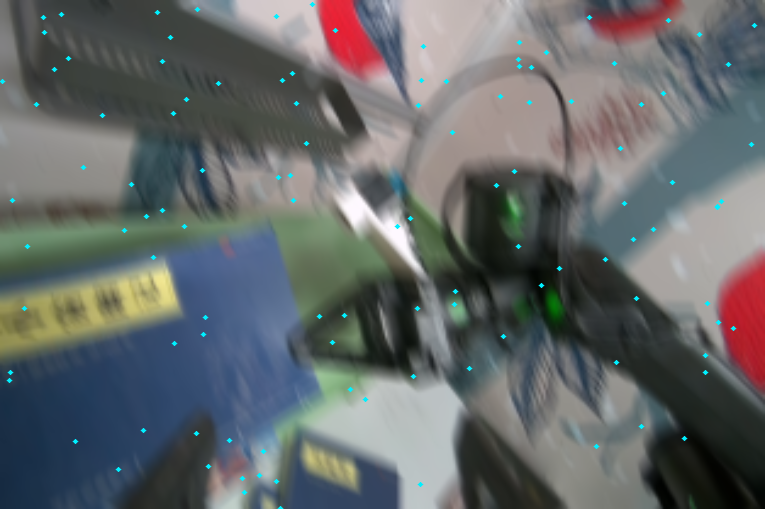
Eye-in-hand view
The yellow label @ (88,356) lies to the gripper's left.
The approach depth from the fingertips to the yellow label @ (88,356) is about 8 centimetres.
